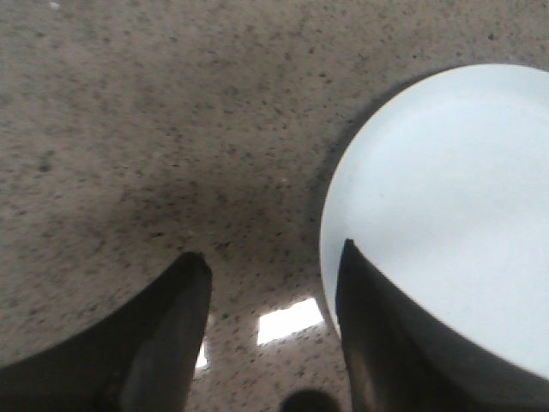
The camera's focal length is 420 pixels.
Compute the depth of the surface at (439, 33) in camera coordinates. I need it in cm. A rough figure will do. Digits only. 22
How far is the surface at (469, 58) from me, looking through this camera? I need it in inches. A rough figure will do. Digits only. 9
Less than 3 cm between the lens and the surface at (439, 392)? no
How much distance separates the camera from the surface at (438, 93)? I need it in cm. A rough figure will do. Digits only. 20
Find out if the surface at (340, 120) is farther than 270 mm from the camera no
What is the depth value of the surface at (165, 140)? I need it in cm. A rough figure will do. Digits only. 21
